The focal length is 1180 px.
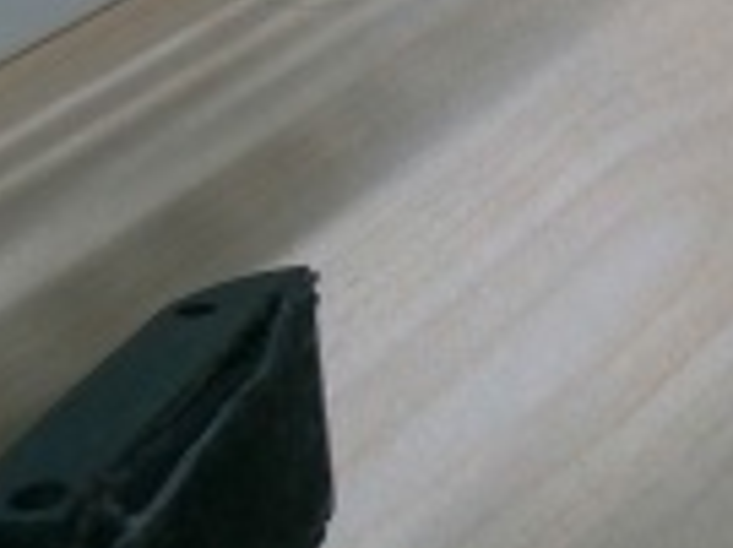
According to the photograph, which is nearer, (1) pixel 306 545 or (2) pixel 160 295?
(1) pixel 306 545

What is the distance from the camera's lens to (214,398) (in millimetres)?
83

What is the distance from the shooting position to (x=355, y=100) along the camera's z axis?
16.0cm

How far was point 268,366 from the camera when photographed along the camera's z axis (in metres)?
0.087

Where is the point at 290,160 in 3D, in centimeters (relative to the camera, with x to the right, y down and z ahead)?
(-0.9, -1.4, 15.5)

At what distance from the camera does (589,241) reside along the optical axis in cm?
14.9

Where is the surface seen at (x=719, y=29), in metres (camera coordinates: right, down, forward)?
(0.051, -0.036, 0.167)

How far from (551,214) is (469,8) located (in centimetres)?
3.6

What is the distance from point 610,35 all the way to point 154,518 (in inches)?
4.53

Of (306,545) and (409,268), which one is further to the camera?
(409,268)

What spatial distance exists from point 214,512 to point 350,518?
0.054 m

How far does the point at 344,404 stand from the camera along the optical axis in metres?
0.138

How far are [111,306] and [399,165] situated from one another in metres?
0.038

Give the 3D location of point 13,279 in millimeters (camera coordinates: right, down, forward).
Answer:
(-38, 0, 147)

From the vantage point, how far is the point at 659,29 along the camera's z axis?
167 millimetres

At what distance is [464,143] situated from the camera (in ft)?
0.514

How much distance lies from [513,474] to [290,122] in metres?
0.055

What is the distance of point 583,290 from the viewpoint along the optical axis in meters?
0.146

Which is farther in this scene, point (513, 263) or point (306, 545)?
point (513, 263)

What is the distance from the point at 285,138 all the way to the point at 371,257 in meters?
0.021

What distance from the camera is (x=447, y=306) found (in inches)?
5.70
